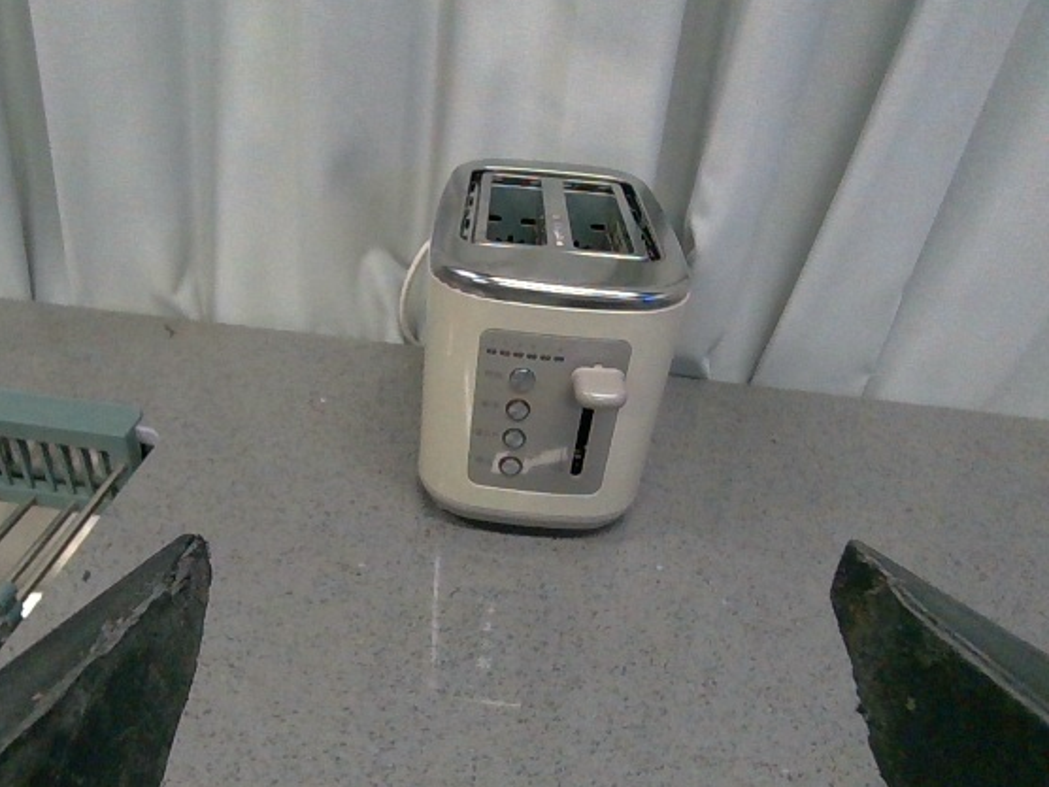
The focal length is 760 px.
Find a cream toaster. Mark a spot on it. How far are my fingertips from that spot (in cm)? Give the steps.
Where the fingertips would meet: at (521, 561), depth ≈ 10.2 cm
Cream toaster: at (555, 291), depth ≈ 39.9 cm
Ahead = object depth - fingertip depth = 39.9 - 10.2 = 29.7 cm
Right of the fingertips ≈ 4.8 cm
Down from the fingertips ≈ -8.9 cm
Straight-line distance = √(ahead² + right² + down²) = √(29.7² + 4.8² + (-8.9)²) = 31.4 cm
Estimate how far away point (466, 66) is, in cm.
57.2
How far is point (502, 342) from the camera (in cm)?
41.4
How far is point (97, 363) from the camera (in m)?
0.651
